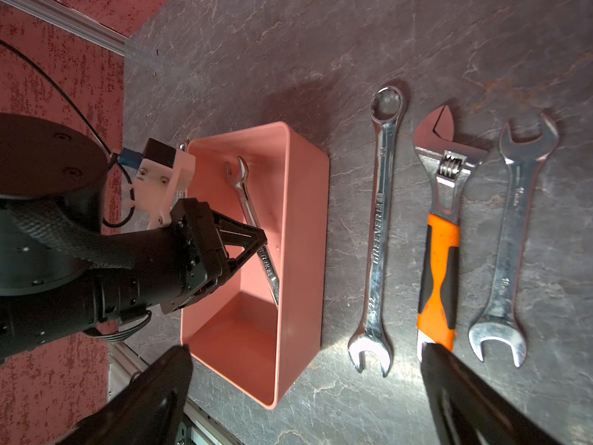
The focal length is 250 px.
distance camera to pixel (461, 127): 8.1 in.
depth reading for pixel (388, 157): 9.4 in.
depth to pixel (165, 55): 20.2 in.
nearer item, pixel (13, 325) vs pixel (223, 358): Pixel (13, 325).
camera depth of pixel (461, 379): 3.0 in.
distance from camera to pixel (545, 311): 6.9 in.
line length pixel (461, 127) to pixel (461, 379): 7.8 in.
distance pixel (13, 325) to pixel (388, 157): 11.1 in.
